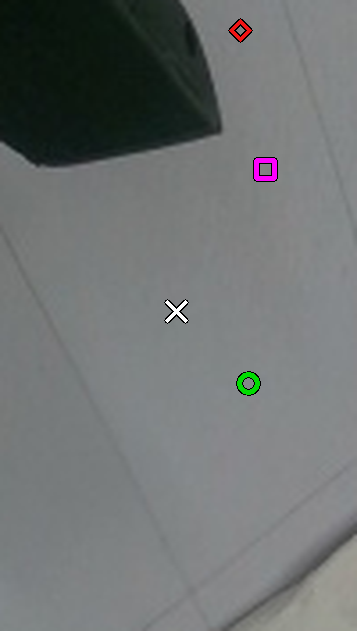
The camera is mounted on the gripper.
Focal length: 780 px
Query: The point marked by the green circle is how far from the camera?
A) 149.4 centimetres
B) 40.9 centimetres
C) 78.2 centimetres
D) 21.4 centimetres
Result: D
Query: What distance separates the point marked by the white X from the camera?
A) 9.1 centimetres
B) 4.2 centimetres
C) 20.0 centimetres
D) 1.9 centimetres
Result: C
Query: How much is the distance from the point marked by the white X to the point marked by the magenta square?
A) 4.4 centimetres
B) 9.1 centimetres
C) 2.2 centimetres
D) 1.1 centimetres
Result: A
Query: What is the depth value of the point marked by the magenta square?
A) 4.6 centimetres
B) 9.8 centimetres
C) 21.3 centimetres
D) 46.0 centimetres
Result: C
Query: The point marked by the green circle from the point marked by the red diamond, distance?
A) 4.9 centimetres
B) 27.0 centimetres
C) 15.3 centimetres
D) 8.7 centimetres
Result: D
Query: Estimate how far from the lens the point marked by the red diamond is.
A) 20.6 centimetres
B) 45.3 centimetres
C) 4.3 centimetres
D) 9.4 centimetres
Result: A
